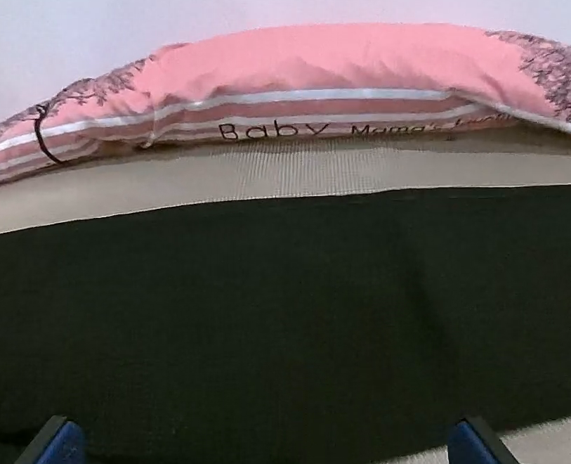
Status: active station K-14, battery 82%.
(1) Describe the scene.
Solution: A dark piece of cloth lies spread over a beige ribbed surface. Behind it is a pink pillow with white stripes, dark patterned ends and printed lettering, against a pale background. Two blue-tipped gripper fingers show at the bottom corners.
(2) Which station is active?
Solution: The active station is K-14.
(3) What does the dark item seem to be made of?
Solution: Woven fabric
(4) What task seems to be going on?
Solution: Handling or spreading out a cloth
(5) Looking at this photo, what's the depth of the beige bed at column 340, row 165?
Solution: ~34.7cm
